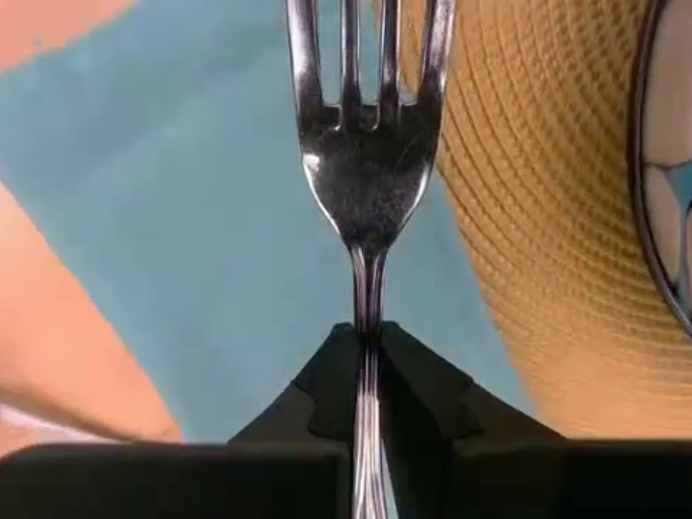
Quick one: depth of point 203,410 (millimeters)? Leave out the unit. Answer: 171
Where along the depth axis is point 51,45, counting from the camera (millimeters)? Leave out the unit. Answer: 134
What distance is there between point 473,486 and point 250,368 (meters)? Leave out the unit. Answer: 0.128
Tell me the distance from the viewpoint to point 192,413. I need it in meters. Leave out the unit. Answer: 0.172
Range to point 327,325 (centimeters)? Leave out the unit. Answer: 16.4
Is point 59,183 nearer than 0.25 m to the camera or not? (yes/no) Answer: yes
